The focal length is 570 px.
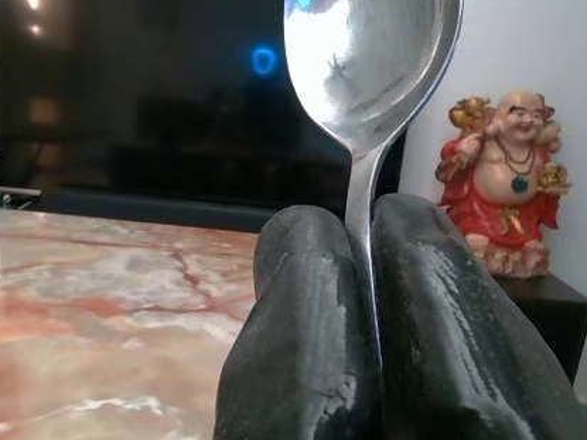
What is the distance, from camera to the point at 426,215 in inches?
3.43

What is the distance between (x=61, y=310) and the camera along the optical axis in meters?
0.53

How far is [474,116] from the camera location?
140.6 cm

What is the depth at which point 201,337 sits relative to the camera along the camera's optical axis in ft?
1.63

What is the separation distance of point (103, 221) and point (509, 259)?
0.96 metres

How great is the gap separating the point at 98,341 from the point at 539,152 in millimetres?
1234

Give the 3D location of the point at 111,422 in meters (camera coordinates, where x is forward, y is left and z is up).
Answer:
(0.358, 0.117, -0.129)

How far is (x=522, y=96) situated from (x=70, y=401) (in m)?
1.28

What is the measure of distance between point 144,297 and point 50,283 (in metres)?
0.11

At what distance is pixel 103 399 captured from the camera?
0.38 metres

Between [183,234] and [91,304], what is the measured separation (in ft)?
1.02

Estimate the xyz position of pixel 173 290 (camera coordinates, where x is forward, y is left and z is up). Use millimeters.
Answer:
(602, 128, -75)

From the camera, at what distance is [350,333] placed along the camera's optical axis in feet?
0.21

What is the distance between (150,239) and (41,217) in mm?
206

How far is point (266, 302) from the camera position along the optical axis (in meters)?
0.07

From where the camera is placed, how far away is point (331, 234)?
86mm

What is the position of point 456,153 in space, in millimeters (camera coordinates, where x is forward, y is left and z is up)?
(1368, -381, 155)

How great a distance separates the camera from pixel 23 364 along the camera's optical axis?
421mm
